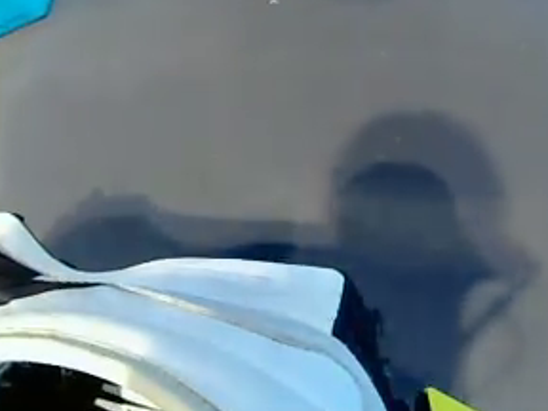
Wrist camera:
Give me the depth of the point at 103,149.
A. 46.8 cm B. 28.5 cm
B
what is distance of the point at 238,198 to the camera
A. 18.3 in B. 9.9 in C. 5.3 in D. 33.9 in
B
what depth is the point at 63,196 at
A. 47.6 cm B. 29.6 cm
B
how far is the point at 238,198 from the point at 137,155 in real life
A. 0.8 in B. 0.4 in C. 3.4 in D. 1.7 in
C
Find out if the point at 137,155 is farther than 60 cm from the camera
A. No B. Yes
A
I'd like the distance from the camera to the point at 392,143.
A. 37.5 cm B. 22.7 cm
B
